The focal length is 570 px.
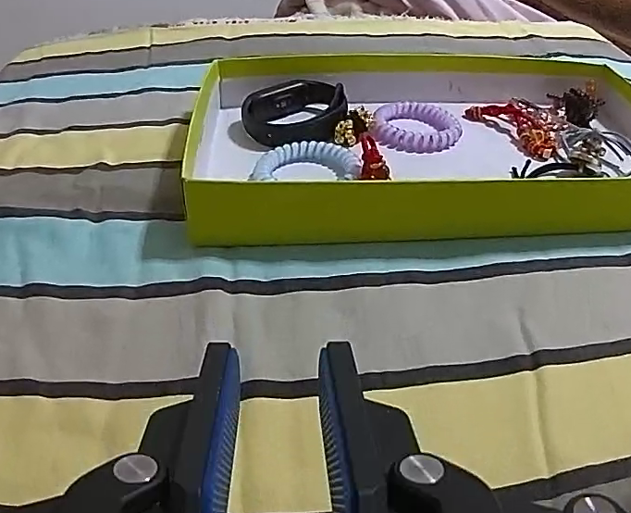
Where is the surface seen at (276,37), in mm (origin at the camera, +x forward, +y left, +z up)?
(463, 33, 187)

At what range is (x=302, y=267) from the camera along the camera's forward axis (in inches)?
9.46

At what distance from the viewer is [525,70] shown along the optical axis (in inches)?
14.14

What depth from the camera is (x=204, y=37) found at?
1.537ft

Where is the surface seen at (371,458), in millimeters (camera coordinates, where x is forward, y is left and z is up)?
(85, -9, -32)

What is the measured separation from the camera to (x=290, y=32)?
0.477 meters

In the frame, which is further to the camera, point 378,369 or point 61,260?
point 61,260

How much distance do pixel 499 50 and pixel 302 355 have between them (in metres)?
0.368

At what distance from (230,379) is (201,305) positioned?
0.370ft

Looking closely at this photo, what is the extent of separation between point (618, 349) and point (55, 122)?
0.351m

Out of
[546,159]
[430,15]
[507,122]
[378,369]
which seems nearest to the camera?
[378,369]

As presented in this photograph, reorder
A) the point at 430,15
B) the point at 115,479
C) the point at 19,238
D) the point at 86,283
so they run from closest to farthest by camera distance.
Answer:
the point at 115,479 → the point at 86,283 → the point at 19,238 → the point at 430,15

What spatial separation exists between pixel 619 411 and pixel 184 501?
0.544 feet

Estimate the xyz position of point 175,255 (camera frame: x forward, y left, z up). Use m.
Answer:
(0.245, 0.061, 0.000)

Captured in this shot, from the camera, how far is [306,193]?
23.1 cm

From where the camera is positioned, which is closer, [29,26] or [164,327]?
[164,327]

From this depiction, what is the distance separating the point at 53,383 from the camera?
187 millimetres

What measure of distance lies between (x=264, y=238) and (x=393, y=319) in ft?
0.222

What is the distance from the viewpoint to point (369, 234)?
248 millimetres

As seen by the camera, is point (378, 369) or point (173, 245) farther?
point (173, 245)

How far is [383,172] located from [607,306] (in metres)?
0.121

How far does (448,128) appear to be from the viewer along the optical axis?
1.070 feet

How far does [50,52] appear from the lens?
1.514 ft
